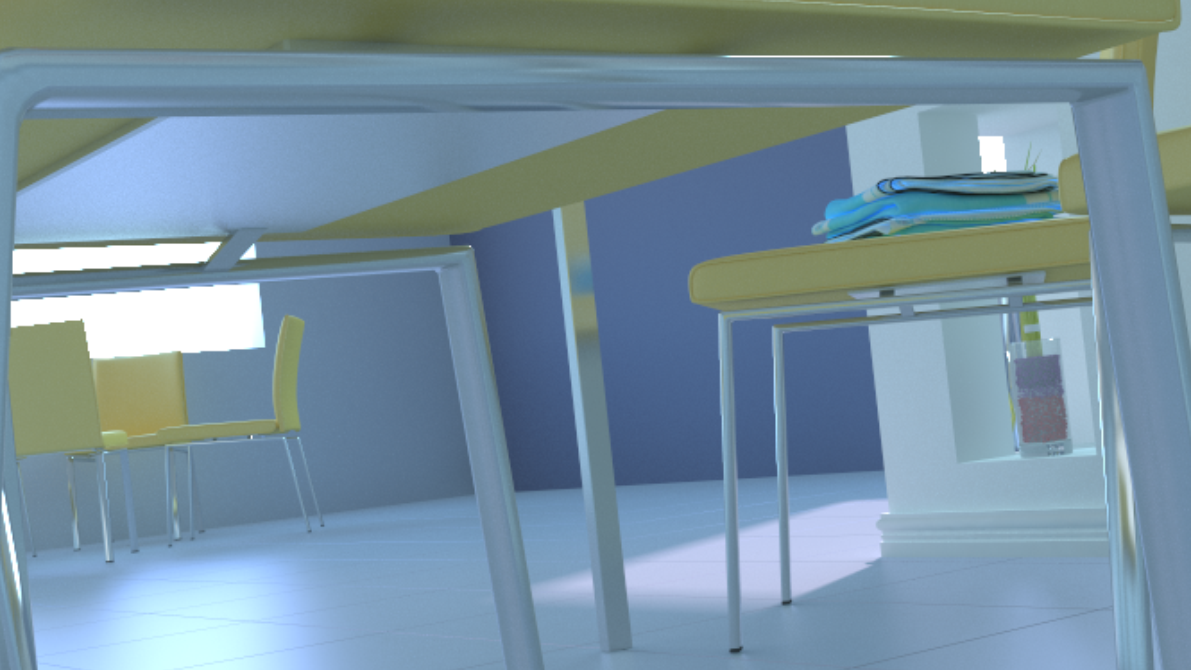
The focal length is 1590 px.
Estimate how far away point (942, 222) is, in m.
1.611
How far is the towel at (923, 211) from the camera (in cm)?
162.5
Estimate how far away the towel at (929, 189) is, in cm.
162.3
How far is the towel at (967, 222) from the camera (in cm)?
162.7
